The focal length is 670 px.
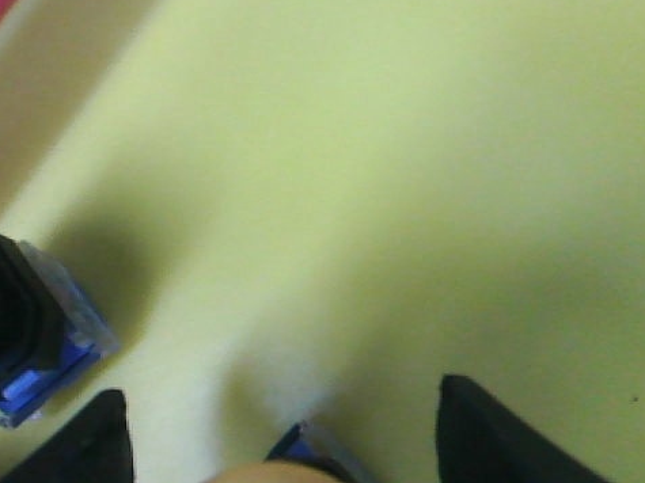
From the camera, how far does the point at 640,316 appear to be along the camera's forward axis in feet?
0.532

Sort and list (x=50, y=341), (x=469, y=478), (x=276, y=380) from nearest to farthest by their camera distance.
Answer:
(x=469, y=478) < (x=50, y=341) < (x=276, y=380)

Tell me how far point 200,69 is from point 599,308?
12.2 centimetres

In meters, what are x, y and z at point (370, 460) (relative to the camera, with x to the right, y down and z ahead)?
(0.011, 0.052, 0.160)

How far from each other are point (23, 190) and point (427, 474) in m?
0.131

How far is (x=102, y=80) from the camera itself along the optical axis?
0.191 meters

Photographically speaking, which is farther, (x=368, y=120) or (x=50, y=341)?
(x=368, y=120)

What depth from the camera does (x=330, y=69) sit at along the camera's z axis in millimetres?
186

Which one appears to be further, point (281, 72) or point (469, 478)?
point (281, 72)

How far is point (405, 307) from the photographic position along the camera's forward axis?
16.8 cm

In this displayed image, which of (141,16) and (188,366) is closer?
(188,366)

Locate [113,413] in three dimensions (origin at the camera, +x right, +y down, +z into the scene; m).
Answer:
(-0.032, 0.026, 0.100)

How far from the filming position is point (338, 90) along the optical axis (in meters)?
0.185

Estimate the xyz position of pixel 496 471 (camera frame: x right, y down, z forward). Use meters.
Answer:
(0.023, 0.031, 0.092)

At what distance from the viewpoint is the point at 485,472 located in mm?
96

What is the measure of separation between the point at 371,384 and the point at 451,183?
0.055 m

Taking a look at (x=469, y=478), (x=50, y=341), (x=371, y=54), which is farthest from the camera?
(x=371, y=54)

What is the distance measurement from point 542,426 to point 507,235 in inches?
1.81

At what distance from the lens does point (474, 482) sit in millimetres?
100

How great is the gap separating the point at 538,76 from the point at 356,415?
3.90 inches

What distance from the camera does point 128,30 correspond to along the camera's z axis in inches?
7.54

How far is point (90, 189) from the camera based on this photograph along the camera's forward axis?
18.5 centimetres
